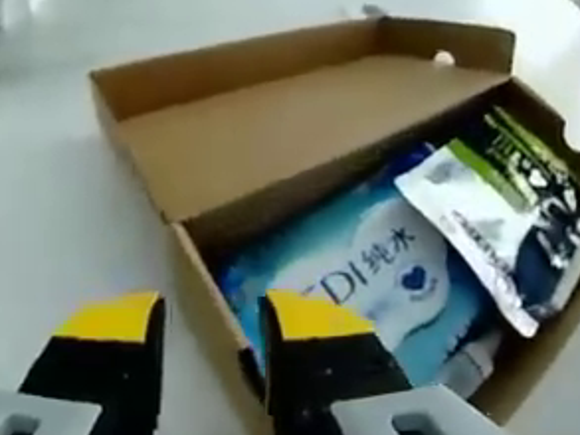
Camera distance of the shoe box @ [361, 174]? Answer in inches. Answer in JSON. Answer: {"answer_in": 9.5}
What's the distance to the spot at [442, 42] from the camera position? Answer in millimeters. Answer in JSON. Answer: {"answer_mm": 341}
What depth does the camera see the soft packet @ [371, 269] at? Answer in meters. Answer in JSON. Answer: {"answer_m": 0.224}
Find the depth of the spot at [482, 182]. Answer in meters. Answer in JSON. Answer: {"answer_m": 0.243}
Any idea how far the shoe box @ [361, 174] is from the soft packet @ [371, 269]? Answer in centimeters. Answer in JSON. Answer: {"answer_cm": 5.6}
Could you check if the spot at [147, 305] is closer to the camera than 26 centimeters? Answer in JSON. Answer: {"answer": true}
